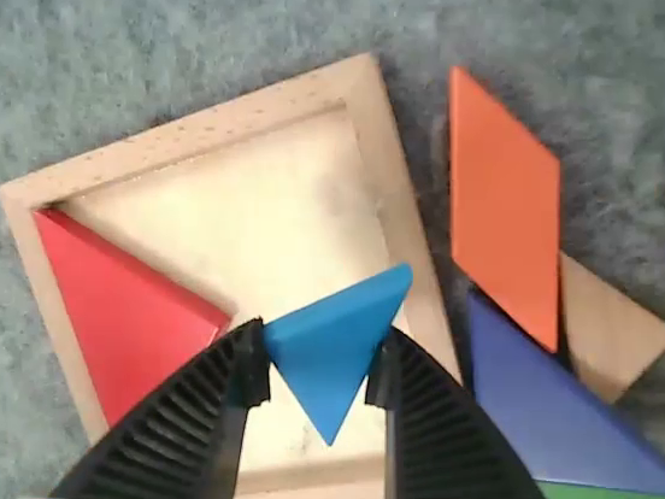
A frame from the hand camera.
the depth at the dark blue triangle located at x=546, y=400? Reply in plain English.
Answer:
Looks like 14.0 cm.
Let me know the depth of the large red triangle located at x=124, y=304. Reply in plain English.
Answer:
Roughly 17.0 cm from the viewpoint.
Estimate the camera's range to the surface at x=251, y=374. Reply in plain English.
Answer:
It's roughly 10.9 cm from the lens.
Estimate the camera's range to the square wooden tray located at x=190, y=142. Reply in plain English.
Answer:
I'd estimate 15.6 cm.
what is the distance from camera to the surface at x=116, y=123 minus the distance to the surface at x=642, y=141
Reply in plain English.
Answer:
It's 3.6 cm farther away.
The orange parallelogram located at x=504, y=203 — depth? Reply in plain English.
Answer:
Estimated at 13.9 cm.
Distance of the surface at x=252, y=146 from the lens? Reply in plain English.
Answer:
It's roughly 15.5 cm from the lens.
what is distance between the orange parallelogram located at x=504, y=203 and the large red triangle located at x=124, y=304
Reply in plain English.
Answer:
They're about 11.6 cm apart.
